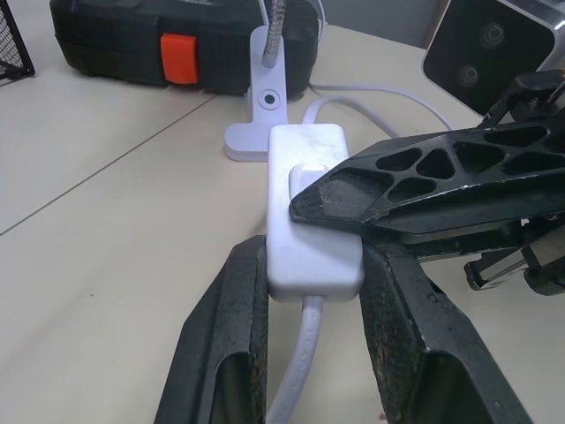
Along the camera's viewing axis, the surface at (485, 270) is 13 cm out.
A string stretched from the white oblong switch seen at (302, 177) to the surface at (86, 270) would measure 15 cm.
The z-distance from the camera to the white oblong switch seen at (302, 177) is 10 cm.
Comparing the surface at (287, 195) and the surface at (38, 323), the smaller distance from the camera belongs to the surface at (287, 195).
